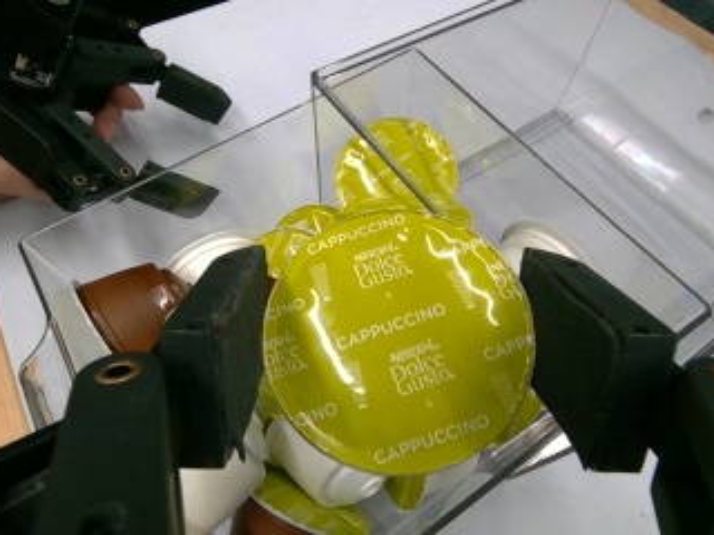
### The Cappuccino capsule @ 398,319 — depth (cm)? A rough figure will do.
9

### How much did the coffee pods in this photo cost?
The photo doesn't show a price, so I can't tell what they cost.

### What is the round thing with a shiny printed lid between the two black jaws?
A coffee capsule

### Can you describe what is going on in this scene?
Two black gripper jaws are on either side of a coffee capsule with a shiny yellow-green lid, above a clear container with more capsules in it. Another black gripper and part of a person's hand are visible at the upper left. The container sits on a white surface.

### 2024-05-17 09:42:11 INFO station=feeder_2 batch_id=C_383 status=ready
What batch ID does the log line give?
C_383

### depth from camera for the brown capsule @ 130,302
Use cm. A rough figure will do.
17

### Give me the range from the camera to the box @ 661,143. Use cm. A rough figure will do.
30

